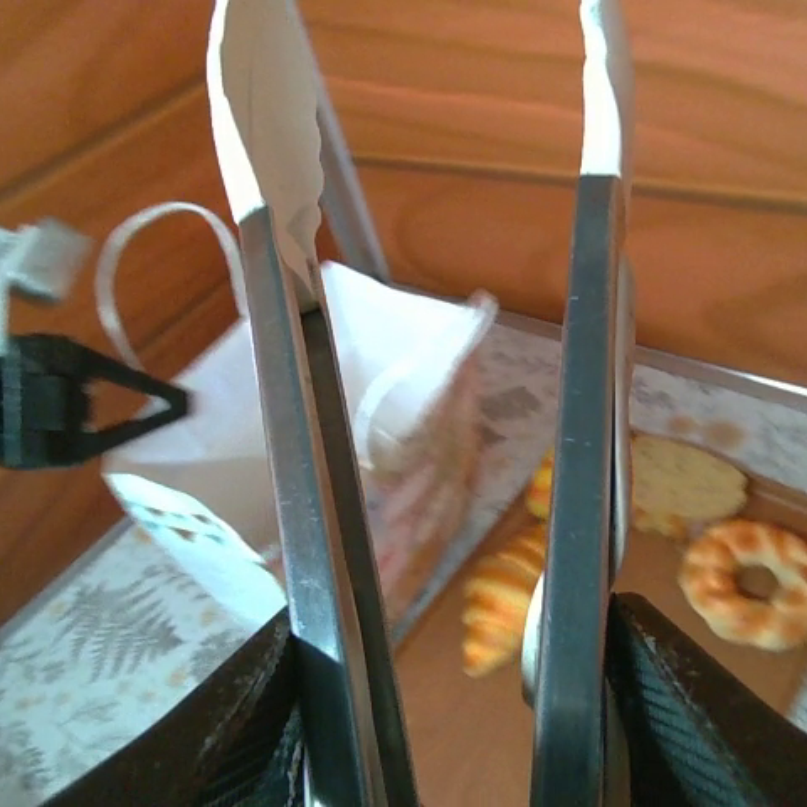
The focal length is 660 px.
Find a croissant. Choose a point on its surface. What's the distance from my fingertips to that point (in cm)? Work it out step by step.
Where the fingertips would meet: at (463, 629), depth ~ 9.6 cm
Croissant: at (505, 579), depth ~ 51.8 cm
Forward = object depth - fingertip depth = 51.8 - 9.6 = 42.2 cm
Right of the fingertips ~ 4.2 cm
Down from the fingertips ~ 10.2 cm
Total distance = sqrt(forward**2 + right**2 + down**2) = sqrt(42.2**2 + 4.2**2 + 10.2**2) = 43.6 cm
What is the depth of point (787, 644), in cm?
46.7
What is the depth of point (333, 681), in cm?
7.8
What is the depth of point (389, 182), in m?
0.840
